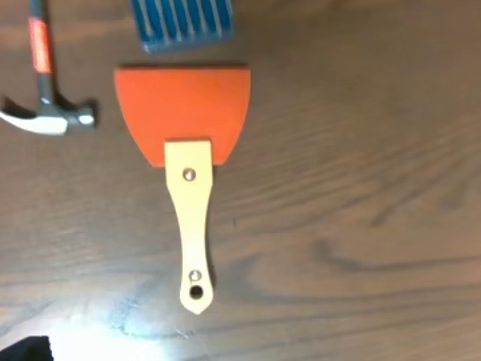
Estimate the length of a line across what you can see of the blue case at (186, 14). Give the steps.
Actual size ≈ 7.0 cm
Edges: (135, 14), (232, 14)
Apparent size = 232 − 135 = 97 px
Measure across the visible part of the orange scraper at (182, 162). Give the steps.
Actual size ≈ 17.2 cm
Edges: (182, 68), (182, 303)
Apparent size = 303 − 68 = 235 px
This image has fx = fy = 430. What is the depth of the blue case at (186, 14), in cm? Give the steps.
Distance = focal length × actual size ÷ apparent size = 430 × 7.0 ÷ 97 = 31.0 cm
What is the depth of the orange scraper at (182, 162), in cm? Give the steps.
Distance = focal length × actual size ÷ apparent size = 430 × 17.2 ÷ 235 = 31.5 cm
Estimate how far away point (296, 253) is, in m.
0.35
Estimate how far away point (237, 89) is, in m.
0.32
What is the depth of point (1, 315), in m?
0.32
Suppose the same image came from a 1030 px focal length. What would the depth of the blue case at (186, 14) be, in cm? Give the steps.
Distance = focal length × actual size ÷ apparent size = 1030 × 7.0 ÷ 97 = 74.3 cm
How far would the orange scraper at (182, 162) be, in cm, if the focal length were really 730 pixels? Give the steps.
Distance = focal length × actual size ÷ apparent size = 730 × 17.2 ÷ 235 = 53.4 cm
